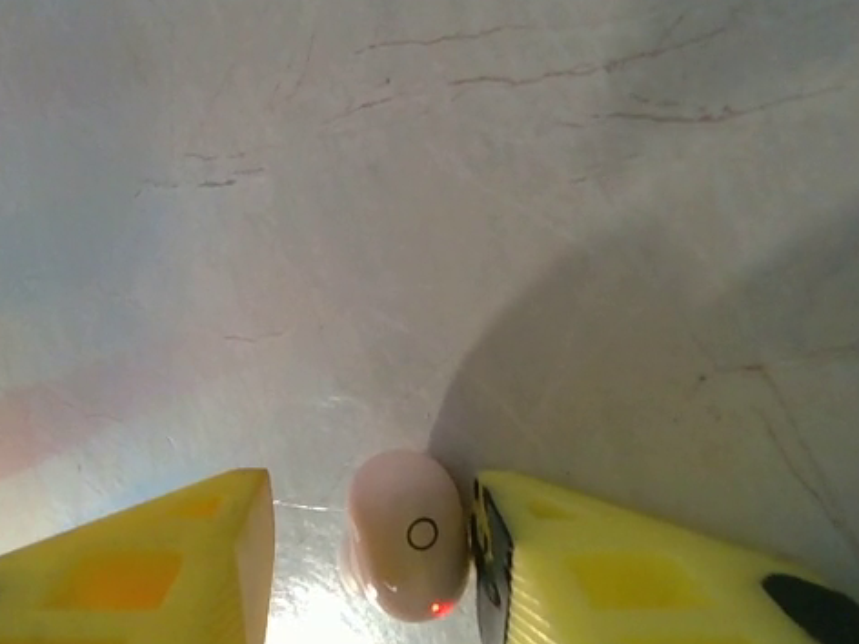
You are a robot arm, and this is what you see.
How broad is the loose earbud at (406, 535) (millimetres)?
15 mm.
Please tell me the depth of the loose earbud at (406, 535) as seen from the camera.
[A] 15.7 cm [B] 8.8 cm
[B] 8.8 cm
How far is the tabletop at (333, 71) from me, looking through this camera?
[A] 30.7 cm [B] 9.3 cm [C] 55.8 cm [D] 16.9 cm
[B] 9.3 cm
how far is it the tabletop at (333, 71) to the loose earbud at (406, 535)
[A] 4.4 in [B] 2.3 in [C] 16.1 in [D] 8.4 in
[B] 2.3 in
